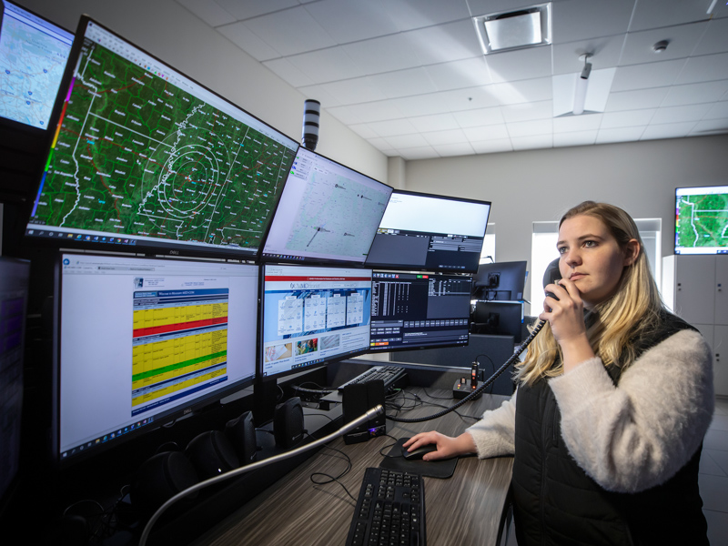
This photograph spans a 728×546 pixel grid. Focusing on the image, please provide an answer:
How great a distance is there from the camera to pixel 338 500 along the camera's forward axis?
943 millimetres

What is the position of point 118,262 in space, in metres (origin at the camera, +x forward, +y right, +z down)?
(0.81, -0.48, -0.02)

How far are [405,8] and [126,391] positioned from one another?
3061 millimetres

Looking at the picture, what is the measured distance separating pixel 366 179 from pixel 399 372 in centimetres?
86

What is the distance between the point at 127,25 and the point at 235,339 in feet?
8.32

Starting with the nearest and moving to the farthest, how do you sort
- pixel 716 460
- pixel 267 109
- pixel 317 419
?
1. pixel 317 419
2. pixel 716 460
3. pixel 267 109

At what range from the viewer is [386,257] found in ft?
5.59

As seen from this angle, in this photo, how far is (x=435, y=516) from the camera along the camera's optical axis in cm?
89

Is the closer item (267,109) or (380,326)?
(380,326)

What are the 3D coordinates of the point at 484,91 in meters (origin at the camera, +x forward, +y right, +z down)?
(4.18, 1.21, -1.82)

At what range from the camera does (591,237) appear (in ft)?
3.70

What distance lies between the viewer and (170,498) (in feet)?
2.33

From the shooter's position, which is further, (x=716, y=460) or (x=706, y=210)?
(x=706, y=210)

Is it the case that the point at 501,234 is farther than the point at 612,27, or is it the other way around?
the point at 501,234

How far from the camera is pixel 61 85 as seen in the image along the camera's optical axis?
706 mm

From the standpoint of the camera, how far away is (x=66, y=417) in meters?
0.71

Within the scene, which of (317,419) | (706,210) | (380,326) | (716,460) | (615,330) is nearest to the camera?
(615,330)

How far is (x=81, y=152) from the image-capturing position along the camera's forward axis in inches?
30.2

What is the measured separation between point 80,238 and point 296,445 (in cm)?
71

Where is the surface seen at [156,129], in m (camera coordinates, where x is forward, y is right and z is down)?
(0.89, -0.45, -0.31)

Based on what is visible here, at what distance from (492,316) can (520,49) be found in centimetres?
225

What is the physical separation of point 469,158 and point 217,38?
162 inches

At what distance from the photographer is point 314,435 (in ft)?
3.98
